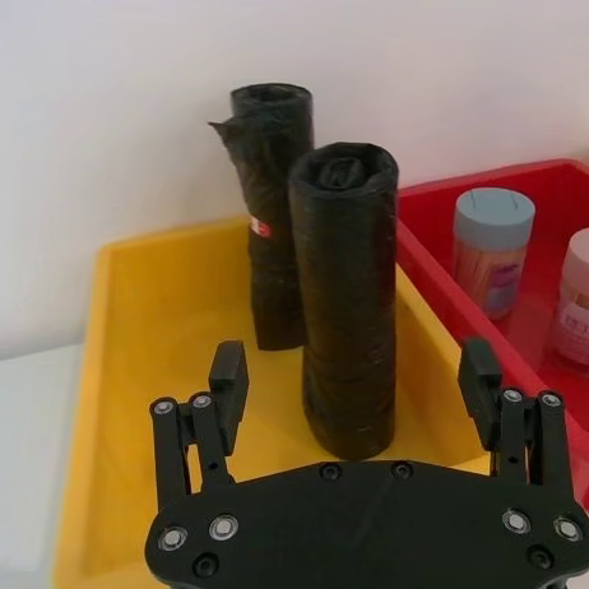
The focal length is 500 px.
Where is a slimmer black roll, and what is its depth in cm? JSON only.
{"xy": [265, 214], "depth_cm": 29.2}
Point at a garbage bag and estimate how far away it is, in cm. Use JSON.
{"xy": [346, 304], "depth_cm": 20.5}
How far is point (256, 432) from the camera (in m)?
0.296
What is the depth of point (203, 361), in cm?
34.4
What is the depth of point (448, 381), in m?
0.243
